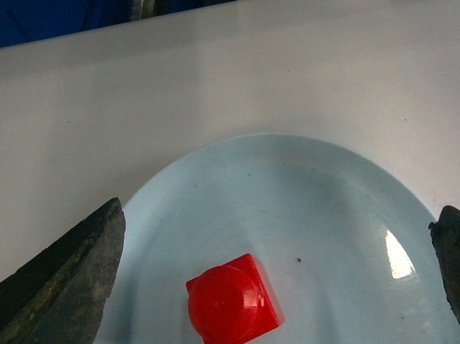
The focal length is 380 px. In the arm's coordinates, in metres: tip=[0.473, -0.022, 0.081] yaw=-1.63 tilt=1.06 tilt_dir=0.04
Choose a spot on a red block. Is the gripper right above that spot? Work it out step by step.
Red block: pixel (230, 301)
Spot straight below the gripper: (295, 272)
Gap right in the picture ≈ -0.028 m
Gap up in the picture ≈ -0.016 m
Picture right, in the arm's axes = (cos(yaw), sin(yaw)) = (cos(-1.63), sin(-1.63)) = (-0.059, -0.998)
Picture up, in the arm's axes = (-sin(yaw), cos(yaw)) = (0.998, -0.059)
Move = gap right × picture right + gap up × picture up = -0.028 × (-0.059, -0.998) + (-0.016) × (0.998, -0.059) = (-0.014, 0.029) m
New position = tip + move = (0.473, -0.022) + (-0.014, 0.029) = (0.459, 0.007) m
Length of the move = √((-0.014)² + 0.029²) = 0.032 m
Lined up (within 0.02 m)? 0.032 ≥ 0.02, so no
